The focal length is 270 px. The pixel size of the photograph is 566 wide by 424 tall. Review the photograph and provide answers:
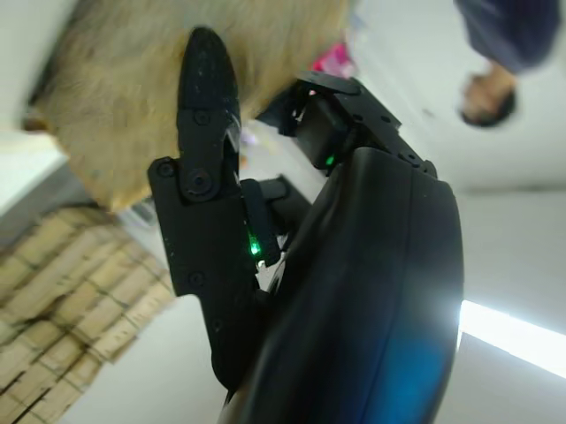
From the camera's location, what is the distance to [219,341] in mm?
69

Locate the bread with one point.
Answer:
[115,106]

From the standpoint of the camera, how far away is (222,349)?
6.9cm
